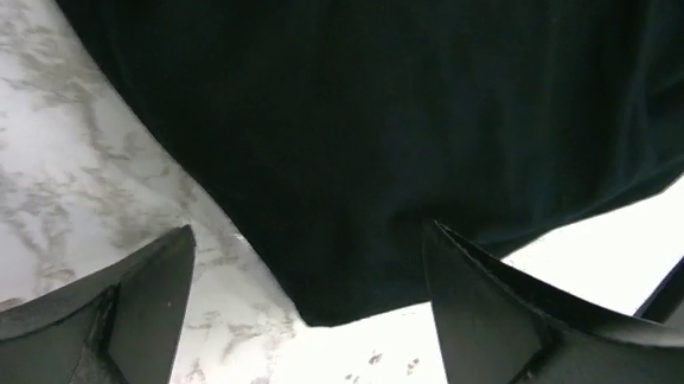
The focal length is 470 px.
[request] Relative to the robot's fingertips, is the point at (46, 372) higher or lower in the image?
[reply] The point at (46, 372) is lower in the image.
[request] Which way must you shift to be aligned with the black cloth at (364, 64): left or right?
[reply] Going by the photo, right.
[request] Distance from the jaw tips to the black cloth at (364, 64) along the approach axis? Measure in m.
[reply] Around 0.044 metres forward.
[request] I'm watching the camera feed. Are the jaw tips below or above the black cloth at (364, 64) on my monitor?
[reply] In the camera image, the jaw tips are below the black cloth at (364, 64).
